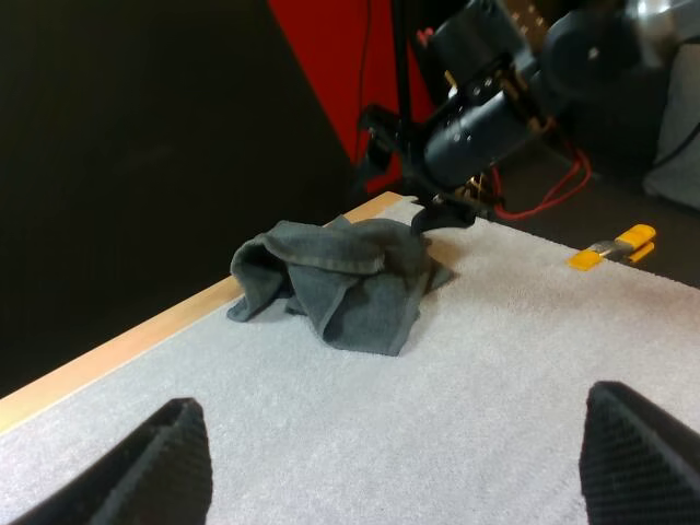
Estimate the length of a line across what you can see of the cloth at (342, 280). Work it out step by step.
Real size ~ 21.5 cm
Opposite edges: (230, 267), (425, 291)
Apparent size = sqrt((425 - 230)**2 + (291 - 267)**2) = 196 px
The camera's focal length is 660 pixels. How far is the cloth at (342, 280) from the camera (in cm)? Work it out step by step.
Distance from the camera = focal length * real size / apparent size = 660 * 21.5 / 196 = 72.4 cm
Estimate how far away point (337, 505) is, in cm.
51.3
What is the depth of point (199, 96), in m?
1.26
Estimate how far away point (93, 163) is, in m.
1.15
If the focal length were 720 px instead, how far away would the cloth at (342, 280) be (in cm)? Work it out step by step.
Distance from the camera = focal length * real size / apparent size = 720 * 21.5 / 196 = 79.0 cm
